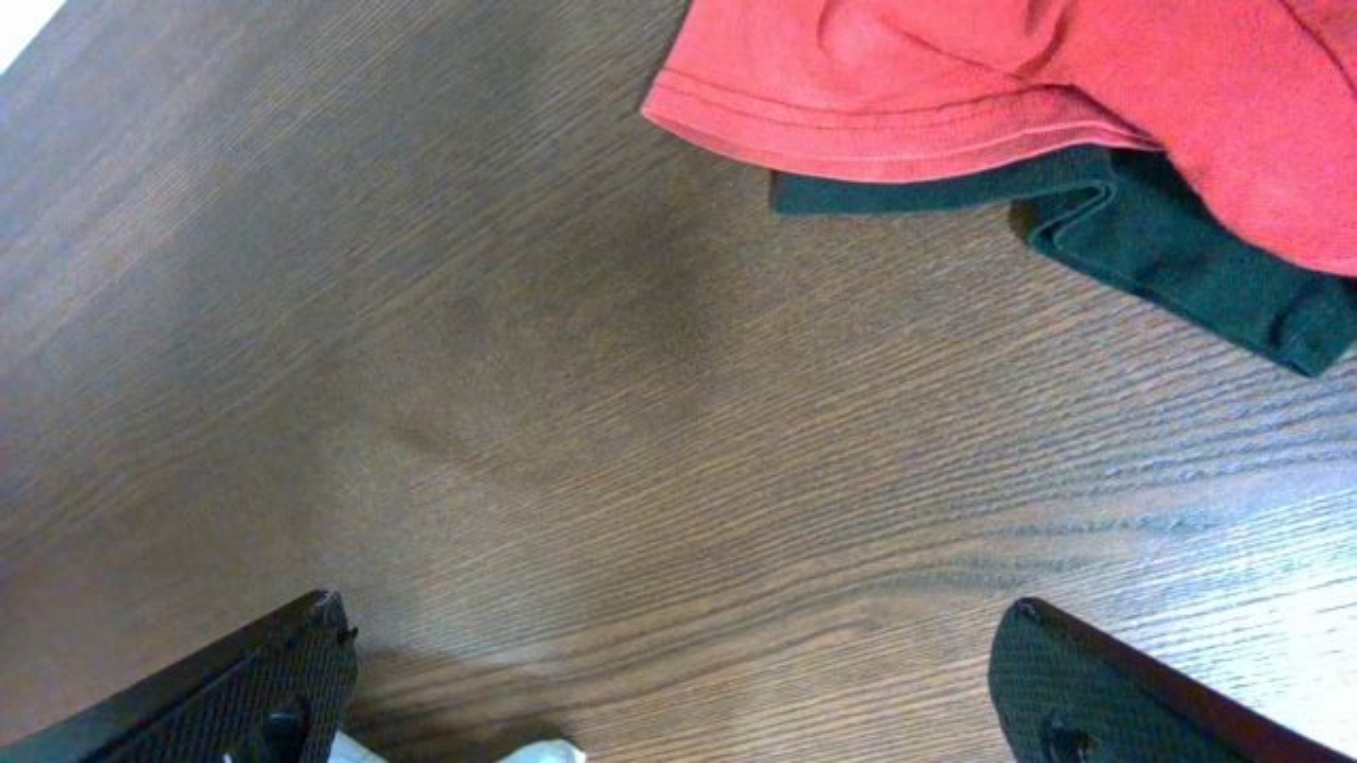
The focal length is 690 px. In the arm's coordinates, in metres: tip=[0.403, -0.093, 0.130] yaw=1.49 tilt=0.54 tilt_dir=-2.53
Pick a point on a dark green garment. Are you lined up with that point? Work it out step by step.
Dark green garment: pixel (1124, 223)
Where the gripper would land: (826, 479)
Offset right in the picture ≈ 0.081 m
Offset up in the picture ≈ 0.077 m
Picture right, in the arm's axes = (cos(yaw), sin(yaw)) = (cos(1.49), sin(1.49)) = (0.081, 0.997)
Picture up, in the arm's axes = (-sin(yaw), cos(yaw)) = (-0.997, 0.081)
Move = offset right × picture right + offset up × picture up = 0.081 × (0.081, 0.997) + 0.077 × (-0.997, 0.081) = (-0.070, 0.087) m
New position = tip + move = (0.403, -0.093) + (-0.070, 0.087) = (0.333, -0.006) m
Distance to move = √((-0.070)² + 0.087²) = 0.112 m
Lined up (within 0.02 m)? 0.112 ≥ 0.02, so no
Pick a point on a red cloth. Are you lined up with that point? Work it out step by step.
Red cloth: pixel (897, 92)
Where the gripper would land: (826, 479)
Offset right in the picture ≈ 0.021 m
Offset up in the picture ≈ 0.120 m
Picture right, in the arm's axes = (cos(yaw), sin(yaw)) = (cos(1.49), sin(1.49)) = (0.081, 0.997)
Picture up, in the arm's axes = (-sin(yaw), cos(yaw)) = (-0.997, 0.081)
Move = offset right × picture right + offset up × picture up = 0.021 × (0.081, 0.997) + 0.120 × (-0.997, 0.081) = (-0.118, 0.031) m
New position = tip + move = (0.403, -0.093) + (-0.118, 0.031) = (0.285, -0.062) m
Distance to move = √((-0.118)² + 0.031²) = 0.122 m
Lined up (within 0.02 m)? 0.122 ≥ 0.02, so no
